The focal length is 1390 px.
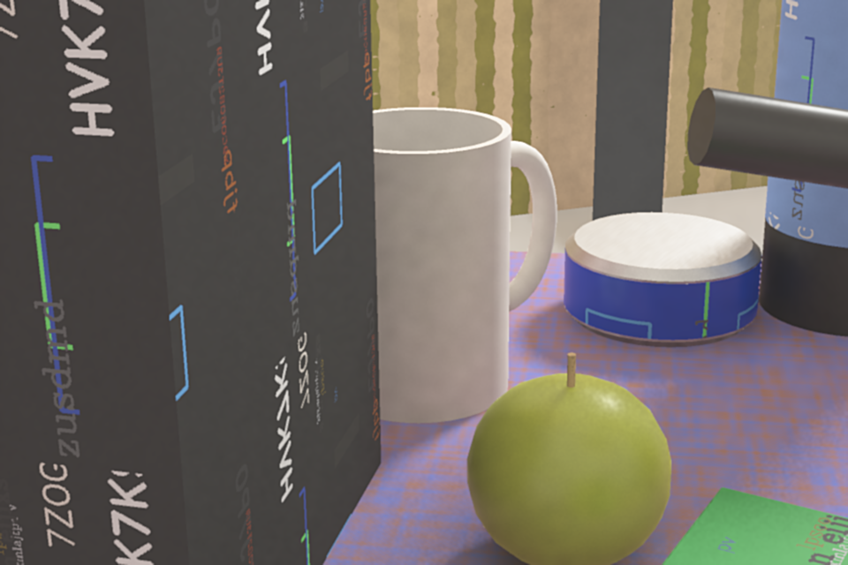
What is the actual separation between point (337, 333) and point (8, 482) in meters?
0.13

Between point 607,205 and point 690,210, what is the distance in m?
0.62

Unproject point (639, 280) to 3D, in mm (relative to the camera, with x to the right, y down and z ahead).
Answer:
(89, -1, 572)

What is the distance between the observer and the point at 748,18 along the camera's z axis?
3.61 meters

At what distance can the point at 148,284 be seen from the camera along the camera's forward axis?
0.30 meters

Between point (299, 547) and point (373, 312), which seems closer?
point (299, 547)

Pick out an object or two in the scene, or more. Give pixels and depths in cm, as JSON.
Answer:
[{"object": "can", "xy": [662, 279], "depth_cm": 57.0}]

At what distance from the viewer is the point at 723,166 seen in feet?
1.27

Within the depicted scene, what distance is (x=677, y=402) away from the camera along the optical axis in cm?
53.3

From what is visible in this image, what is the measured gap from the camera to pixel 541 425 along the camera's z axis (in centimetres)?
39.9

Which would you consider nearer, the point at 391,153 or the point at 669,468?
the point at 669,468

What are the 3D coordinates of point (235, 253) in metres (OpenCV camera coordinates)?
(-0.045, -0.007, 0.333)

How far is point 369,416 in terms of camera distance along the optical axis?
1.533 ft

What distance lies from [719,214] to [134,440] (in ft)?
11.06

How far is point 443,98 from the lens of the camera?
3406mm

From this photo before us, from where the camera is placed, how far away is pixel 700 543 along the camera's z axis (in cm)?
31.5

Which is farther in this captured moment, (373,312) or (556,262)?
(556,262)

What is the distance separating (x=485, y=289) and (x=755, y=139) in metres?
0.15
